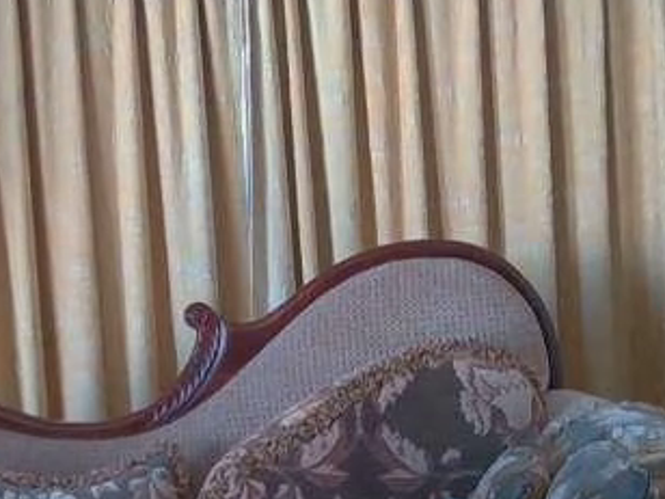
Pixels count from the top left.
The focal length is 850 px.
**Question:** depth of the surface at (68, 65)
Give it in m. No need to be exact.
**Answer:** 2.46m

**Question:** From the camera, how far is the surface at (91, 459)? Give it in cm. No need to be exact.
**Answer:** 181cm

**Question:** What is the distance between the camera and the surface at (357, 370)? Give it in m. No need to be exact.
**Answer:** 1.79m

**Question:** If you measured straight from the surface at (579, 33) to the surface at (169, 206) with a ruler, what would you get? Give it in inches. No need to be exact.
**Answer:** 51in

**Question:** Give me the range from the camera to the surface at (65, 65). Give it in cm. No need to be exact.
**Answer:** 246cm

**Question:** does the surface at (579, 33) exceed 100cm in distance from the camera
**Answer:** yes

